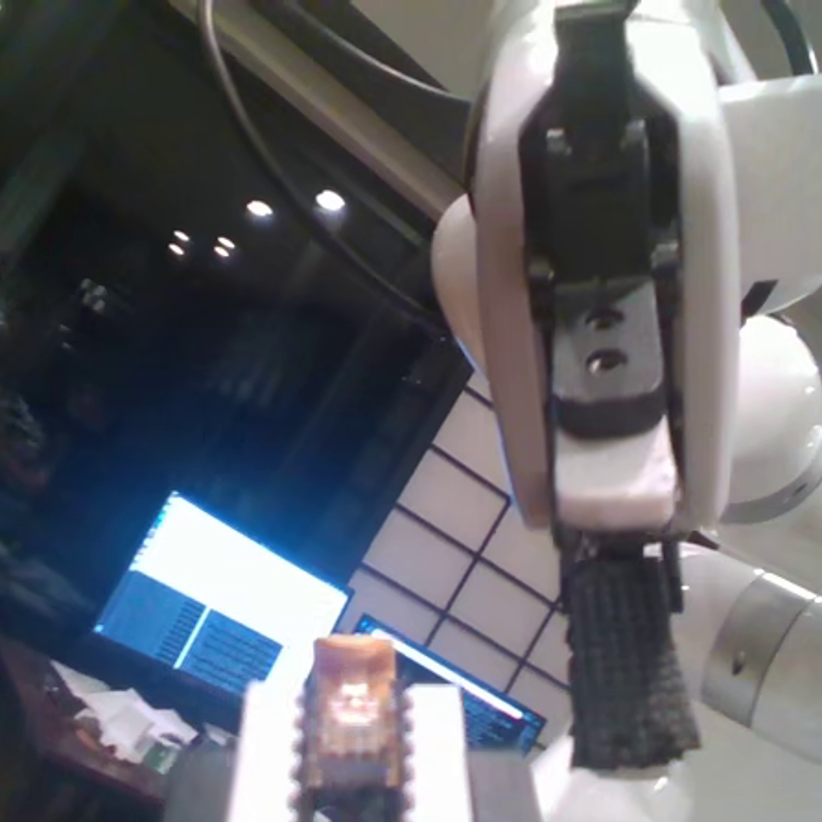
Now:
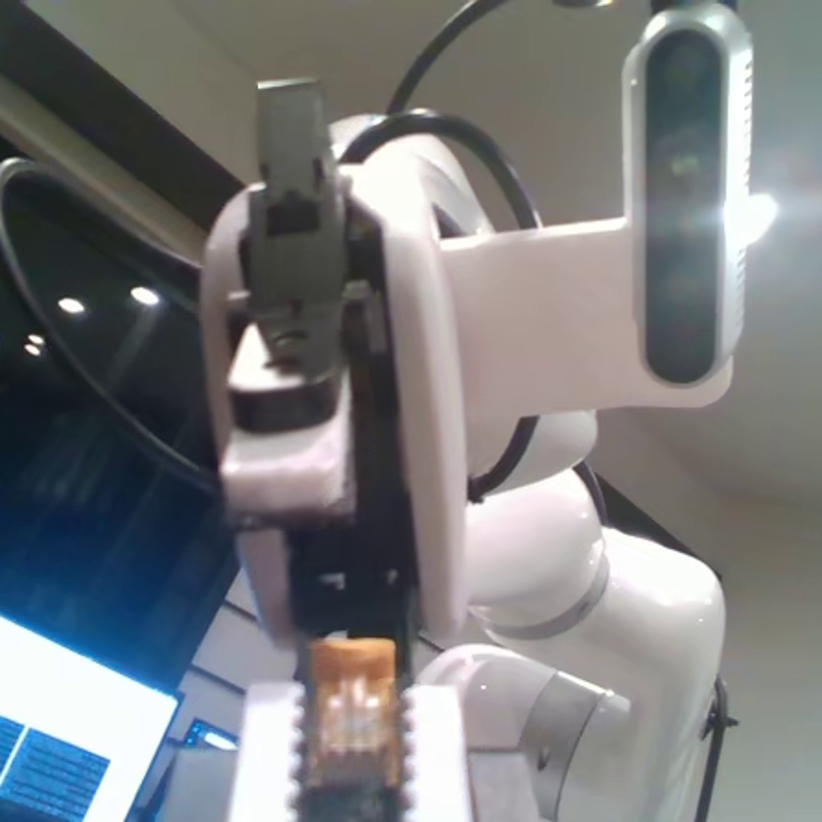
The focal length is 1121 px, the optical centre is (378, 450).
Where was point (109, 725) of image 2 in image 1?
[283, 613]
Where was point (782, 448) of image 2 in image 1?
out of view
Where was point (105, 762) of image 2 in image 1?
[278, 647]
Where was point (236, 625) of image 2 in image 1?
[407, 528]
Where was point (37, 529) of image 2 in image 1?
[221, 424]
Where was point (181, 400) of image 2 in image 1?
[362, 304]
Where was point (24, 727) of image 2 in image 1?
[206, 607]
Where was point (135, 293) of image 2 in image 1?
[321, 198]
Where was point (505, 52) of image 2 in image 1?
out of view
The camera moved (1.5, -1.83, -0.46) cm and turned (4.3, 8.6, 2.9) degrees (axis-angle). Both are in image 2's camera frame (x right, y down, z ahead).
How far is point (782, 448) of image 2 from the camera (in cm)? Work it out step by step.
In image 1: out of view, so can't triangulate
Depth ≈ 323.4 cm
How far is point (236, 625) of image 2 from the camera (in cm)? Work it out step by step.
In image 1: (407, 528)
Lens distortion: small
Without the rotation = (407, 528) rotated by (-4.3, -8.6, -2.9) degrees = (244, 617)
Shift in x = 244 - 236 = 8 px, too small to triangulate
Depth ≈ 285.8 cm
